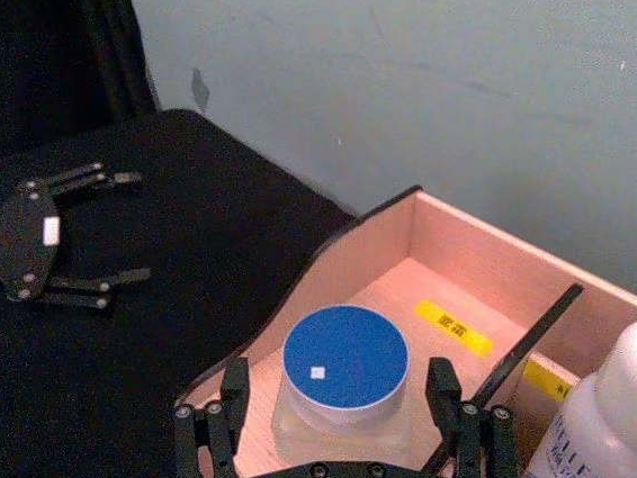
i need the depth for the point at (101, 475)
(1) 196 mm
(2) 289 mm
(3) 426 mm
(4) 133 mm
(2) 289 mm
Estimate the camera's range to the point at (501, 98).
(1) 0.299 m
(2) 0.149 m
(1) 0.299 m
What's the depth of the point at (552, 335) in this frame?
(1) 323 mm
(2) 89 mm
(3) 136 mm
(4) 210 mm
(4) 210 mm
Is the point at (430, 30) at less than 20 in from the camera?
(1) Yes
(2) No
(1) Yes
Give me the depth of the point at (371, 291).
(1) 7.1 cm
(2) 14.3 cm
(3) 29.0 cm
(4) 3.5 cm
(3) 29.0 cm
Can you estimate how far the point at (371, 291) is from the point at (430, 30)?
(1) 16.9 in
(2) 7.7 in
(2) 7.7 in
